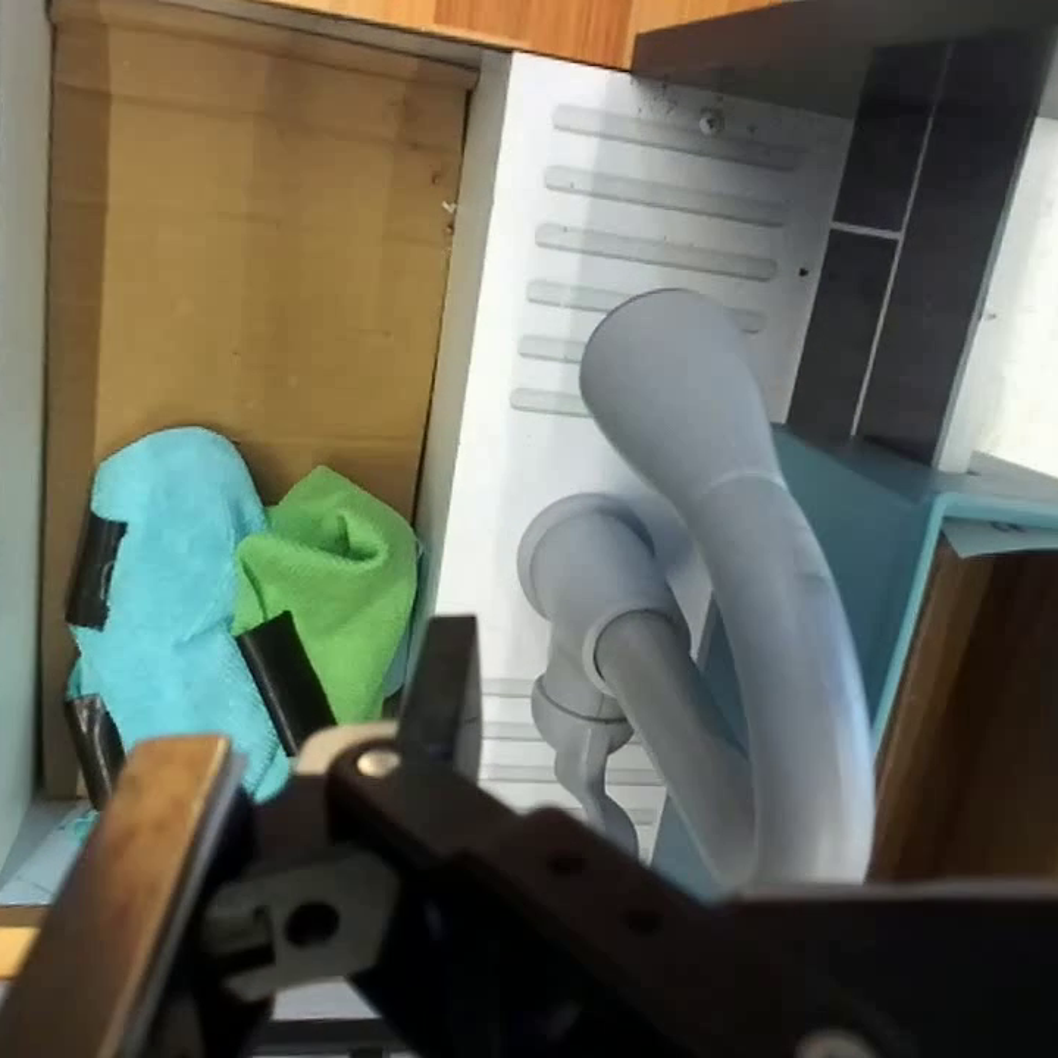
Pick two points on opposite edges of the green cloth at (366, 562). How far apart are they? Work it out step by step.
Real size ≈ 5.8 cm
Edge pixels: (300, 639), (404, 519)
Apparent size = √((404 - 300)² + (639 - 519)²) = 159 px
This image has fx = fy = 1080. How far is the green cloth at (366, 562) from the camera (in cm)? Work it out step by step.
Distance from the camera = focal length · real size / apparent size = 1080 · 5.8 / 159 = 39.4 cm
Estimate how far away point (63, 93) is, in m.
0.395
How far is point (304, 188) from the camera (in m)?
0.428
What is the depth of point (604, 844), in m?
0.093
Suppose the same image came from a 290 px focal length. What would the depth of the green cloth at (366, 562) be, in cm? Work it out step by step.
Distance from the camera = focal length · real size / apparent size = 290 · 5.8 / 159 = 10.6 cm
